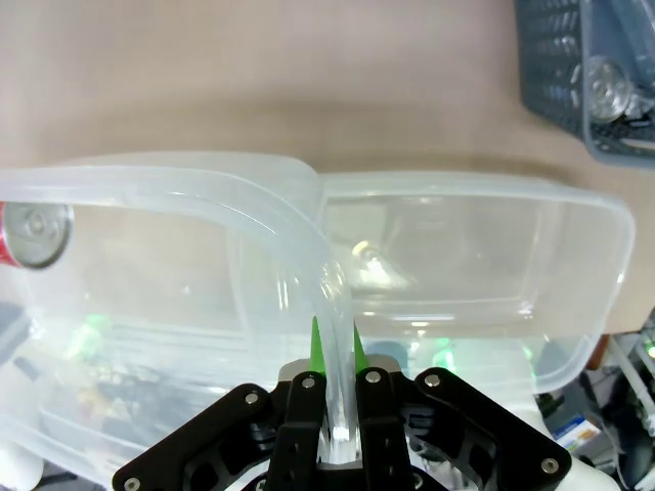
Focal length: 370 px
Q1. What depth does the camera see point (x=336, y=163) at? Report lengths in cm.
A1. 32.5

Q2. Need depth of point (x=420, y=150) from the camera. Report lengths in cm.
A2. 31.3

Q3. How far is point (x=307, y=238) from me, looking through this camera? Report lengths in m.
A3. 0.110

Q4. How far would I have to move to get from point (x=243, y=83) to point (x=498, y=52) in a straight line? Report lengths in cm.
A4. 22.4

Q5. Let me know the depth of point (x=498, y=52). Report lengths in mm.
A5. 263

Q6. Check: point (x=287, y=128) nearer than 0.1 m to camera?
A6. no

